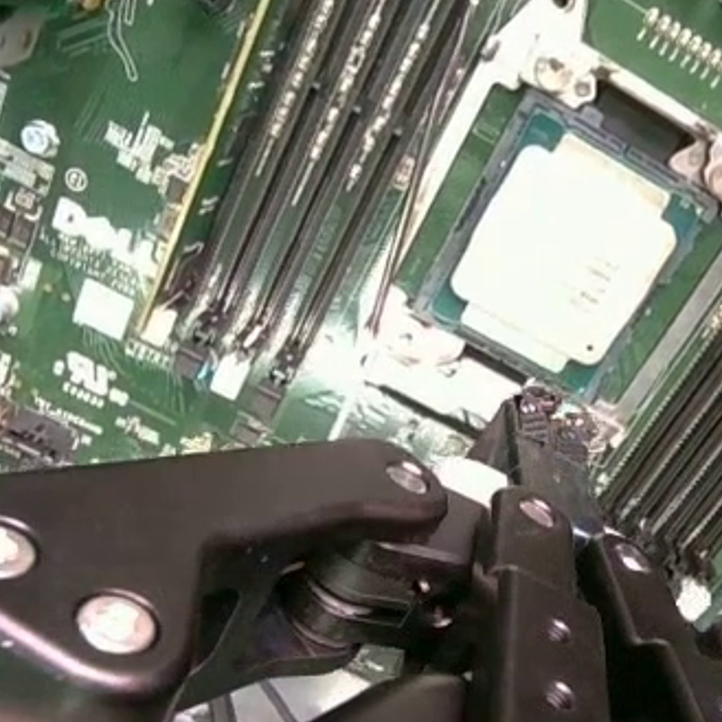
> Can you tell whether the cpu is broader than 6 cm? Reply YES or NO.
NO
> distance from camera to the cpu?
Around 20.2 cm.
